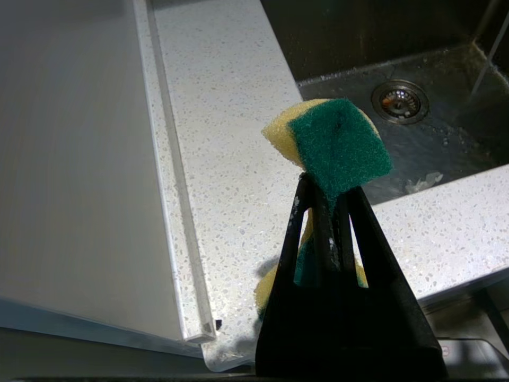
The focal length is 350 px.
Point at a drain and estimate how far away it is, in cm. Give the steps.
Pixel: (399, 97)
Opposite edges: (372, 101), (428, 101)
Size in pixels = 428 − 372 = 56 px
Actual size ≈ 11.6 cm
Depth = focal length × actual size / size in pixels = 350 × 11.6 / 56 = 72.5 cm
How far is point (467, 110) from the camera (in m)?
0.700
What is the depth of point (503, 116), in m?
0.692
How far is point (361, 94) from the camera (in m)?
0.719
